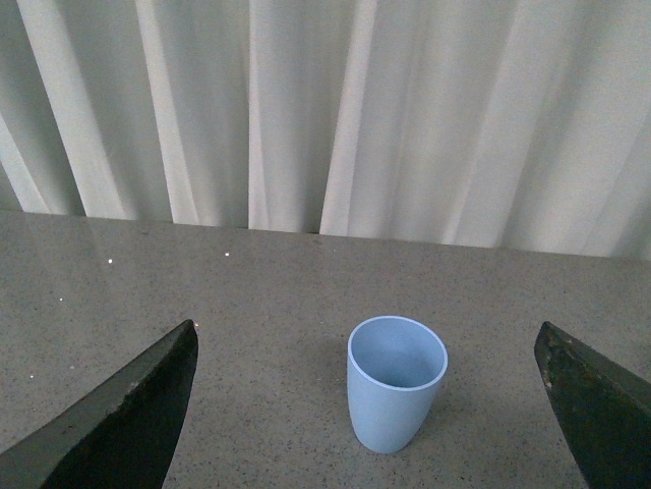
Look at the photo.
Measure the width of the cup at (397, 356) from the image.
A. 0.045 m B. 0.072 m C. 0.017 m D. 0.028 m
B
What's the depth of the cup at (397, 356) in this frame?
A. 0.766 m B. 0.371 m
B
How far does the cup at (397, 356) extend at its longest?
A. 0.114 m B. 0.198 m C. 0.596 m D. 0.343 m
A
